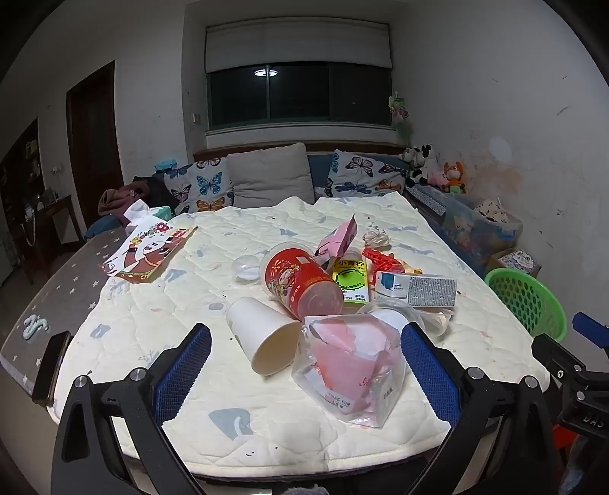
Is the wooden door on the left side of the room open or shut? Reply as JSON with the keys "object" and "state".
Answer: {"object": "wooden door", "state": "shut"}
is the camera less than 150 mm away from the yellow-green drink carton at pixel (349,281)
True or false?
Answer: false
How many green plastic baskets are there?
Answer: There is one green plastic basket.
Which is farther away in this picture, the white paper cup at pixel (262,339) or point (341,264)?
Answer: point (341,264)
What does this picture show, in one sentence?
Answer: A robot gripper with blue pads faces a table covered with a pale quilted cloth, where cups, packages and other small items are piled in a room with a cushioned sofa and a window.
